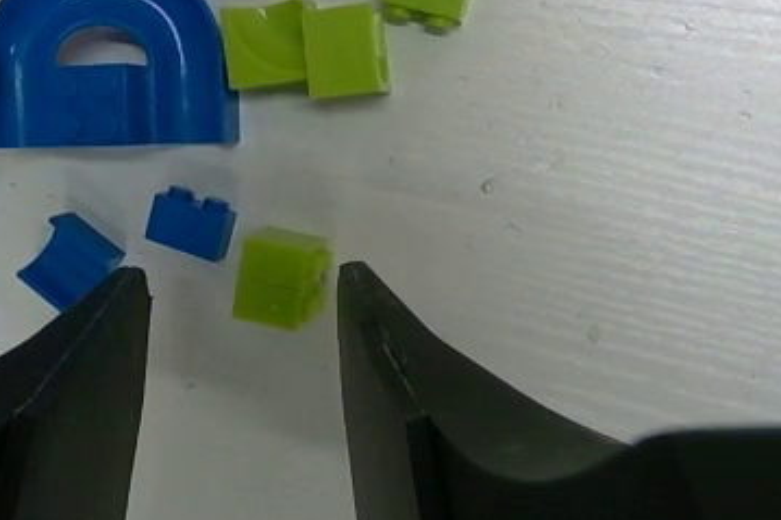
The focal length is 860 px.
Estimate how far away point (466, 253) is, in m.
0.165
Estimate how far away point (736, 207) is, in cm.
15.1
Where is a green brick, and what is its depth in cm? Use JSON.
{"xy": [281, 277], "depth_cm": 16.1}
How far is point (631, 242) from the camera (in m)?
0.156
